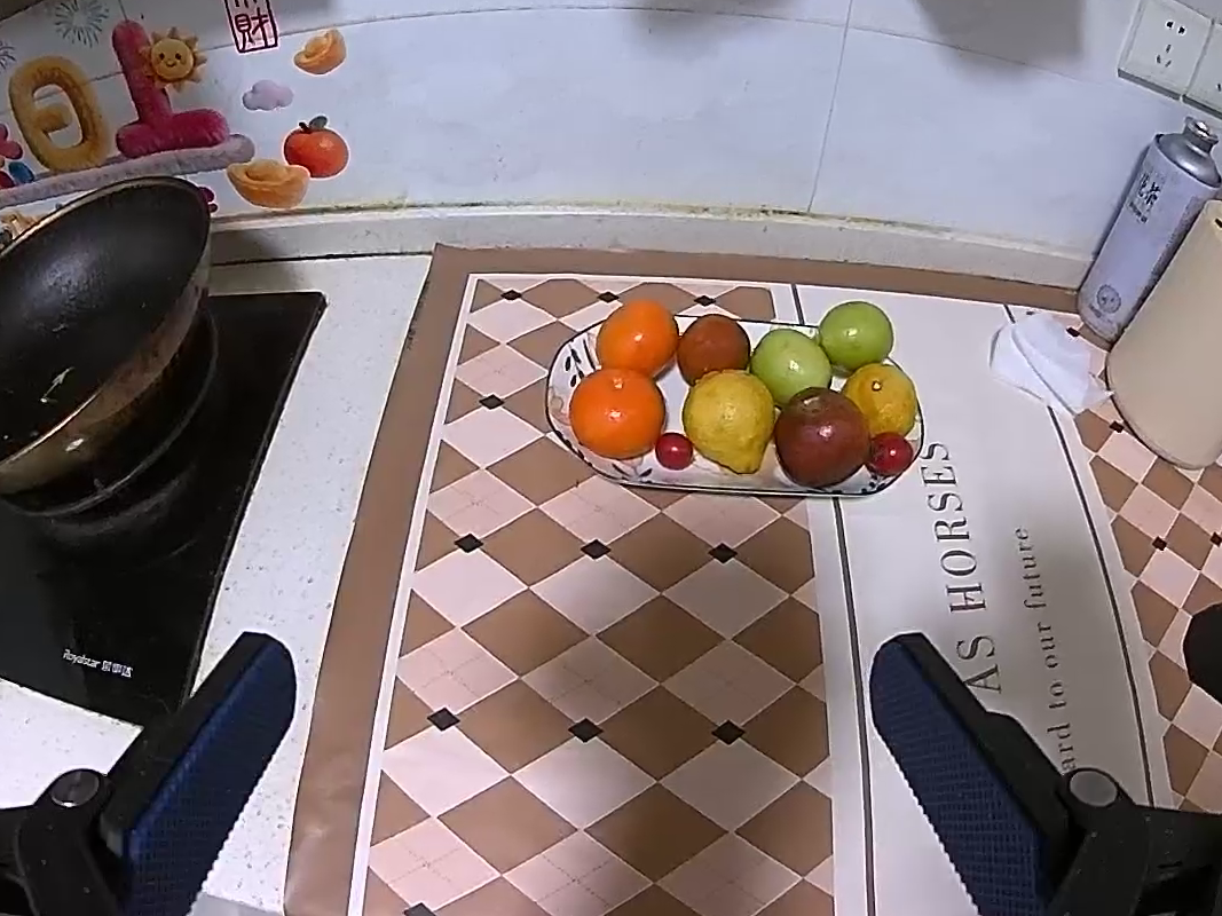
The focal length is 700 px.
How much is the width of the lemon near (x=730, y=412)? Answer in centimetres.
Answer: 6.0 centimetres.
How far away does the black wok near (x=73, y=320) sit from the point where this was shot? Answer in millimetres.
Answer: 502 millimetres.
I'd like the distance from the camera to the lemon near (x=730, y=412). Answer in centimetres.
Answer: 43.8 centimetres.
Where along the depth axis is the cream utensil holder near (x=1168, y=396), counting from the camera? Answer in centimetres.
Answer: 44.4 centimetres.
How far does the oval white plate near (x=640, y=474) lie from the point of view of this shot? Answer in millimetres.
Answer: 465 millimetres.
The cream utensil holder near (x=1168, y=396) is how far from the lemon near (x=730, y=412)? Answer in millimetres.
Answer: 412 millimetres.
